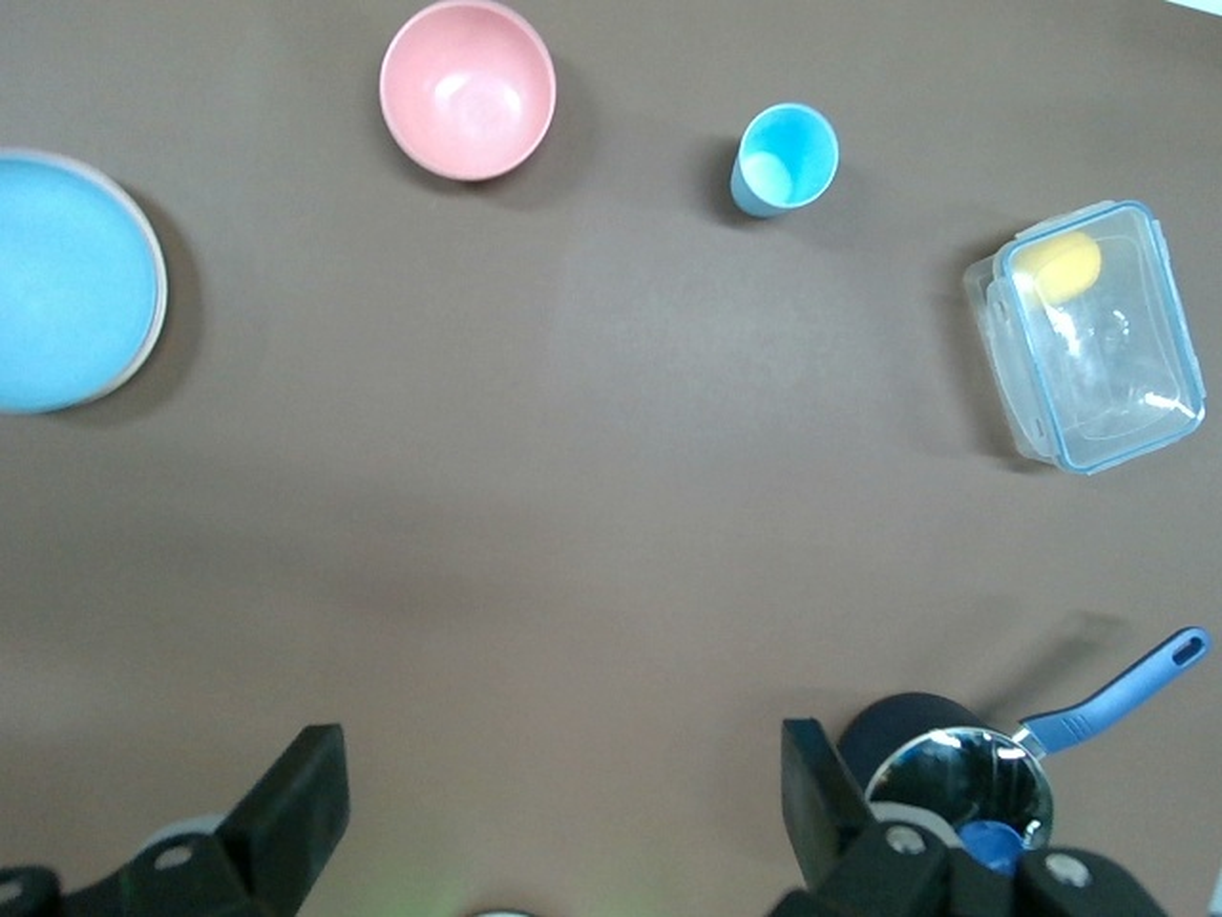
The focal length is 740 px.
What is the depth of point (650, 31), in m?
0.626
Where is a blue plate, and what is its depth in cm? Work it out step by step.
Location: (159, 289)
Opposite edges: (84, 165), (84, 402)
Apparent size = 402 - 165 = 237 px
True size: about 19.0 cm
Distance = focal length * true size / apparent size = 740 * 19.0 / 237 = 59.3 cm
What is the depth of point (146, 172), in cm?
61.3
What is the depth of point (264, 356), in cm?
63.0
